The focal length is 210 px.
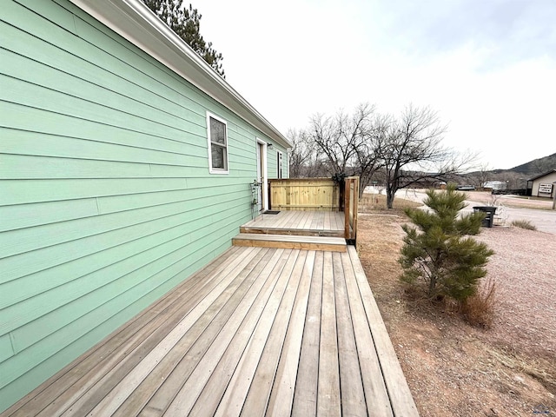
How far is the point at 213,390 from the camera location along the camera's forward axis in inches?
48.8

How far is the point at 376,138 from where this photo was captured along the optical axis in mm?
13133

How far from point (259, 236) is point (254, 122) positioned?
114 inches

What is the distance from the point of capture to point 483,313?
2.71 metres

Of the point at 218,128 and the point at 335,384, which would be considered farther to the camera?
the point at 218,128

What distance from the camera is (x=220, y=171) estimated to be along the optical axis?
146 inches

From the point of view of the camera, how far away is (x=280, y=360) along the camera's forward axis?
4.76 ft

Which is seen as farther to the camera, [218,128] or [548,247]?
[548,247]

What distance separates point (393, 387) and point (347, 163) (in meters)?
16.0

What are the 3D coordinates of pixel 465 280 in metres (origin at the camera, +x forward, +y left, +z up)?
(2.58, -2.26, -0.87)

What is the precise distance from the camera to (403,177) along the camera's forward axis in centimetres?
1198

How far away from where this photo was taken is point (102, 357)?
1.54 metres

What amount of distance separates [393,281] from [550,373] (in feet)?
6.05

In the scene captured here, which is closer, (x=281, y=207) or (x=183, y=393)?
(x=183, y=393)

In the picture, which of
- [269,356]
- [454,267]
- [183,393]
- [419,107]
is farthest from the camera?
[419,107]

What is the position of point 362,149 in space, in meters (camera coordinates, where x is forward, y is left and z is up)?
(14.23, -5.65, 3.91)

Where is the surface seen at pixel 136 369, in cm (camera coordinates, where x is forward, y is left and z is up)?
(141, 93, -106)

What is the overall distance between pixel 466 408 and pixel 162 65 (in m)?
4.16

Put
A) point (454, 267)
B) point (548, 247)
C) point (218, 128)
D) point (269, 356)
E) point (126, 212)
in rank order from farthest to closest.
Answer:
1. point (548, 247)
2. point (218, 128)
3. point (454, 267)
4. point (126, 212)
5. point (269, 356)

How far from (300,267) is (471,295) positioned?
6.90 ft

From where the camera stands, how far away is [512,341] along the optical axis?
236 centimetres

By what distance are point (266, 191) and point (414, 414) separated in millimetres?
5711

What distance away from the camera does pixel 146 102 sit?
2209mm
